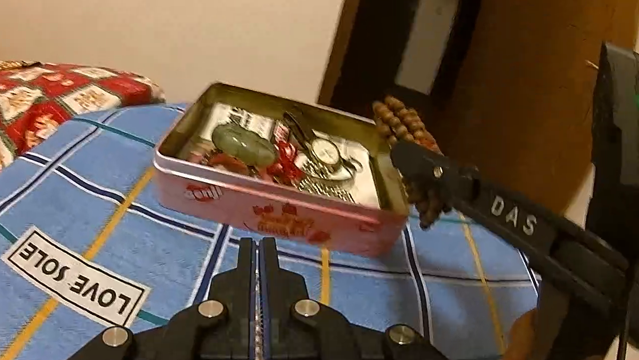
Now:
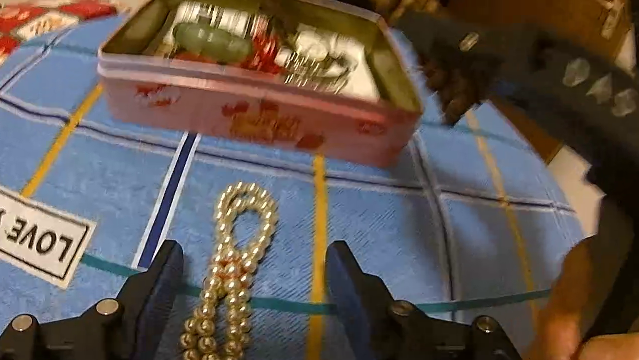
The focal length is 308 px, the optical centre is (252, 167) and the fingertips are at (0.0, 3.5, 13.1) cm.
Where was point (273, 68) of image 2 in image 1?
[293, 171]
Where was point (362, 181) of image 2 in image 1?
[358, 267]
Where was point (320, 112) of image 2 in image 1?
[328, 215]
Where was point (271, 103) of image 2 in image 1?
[291, 207]
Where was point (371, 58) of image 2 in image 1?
[375, 160]
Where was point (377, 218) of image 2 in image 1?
[369, 297]
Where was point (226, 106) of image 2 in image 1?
[256, 207]
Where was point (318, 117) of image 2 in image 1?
[327, 219]
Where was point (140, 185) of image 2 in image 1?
[186, 263]
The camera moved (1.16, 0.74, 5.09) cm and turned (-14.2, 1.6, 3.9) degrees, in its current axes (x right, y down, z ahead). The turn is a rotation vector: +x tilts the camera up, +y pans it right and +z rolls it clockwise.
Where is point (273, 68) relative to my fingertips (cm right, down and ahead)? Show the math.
Match in image 1: (293, 171)
Lens distortion: too large to triangulate
Depth by eye ≈ 22.2 cm
Right of the camera ≈ 1.6 cm
Down from the camera ≈ -7.4 cm
Offset = (right, down, depth) − fingertips = (1.6, -7.4, 22.2) − (0.0, 3.5, 13.1) = (1.6, -10.9, 9.1) cm
Between the fingers? no
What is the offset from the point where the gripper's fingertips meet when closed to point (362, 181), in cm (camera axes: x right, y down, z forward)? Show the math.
Match in image 1: (358, 267)
Lens distortion: too large to triangulate
Depth by eye ≈ 18.0 cm
Right of the camera ≈ 6.7 cm
Down from the camera ≈ 0.8 cm
Offset = (right, down, depth) − fingertips = (6.7, 0.8, 18.0) − (0.0, 3.5, 13.1) = (6.7, -2.7, 4.9) cm
Between the fingers? no
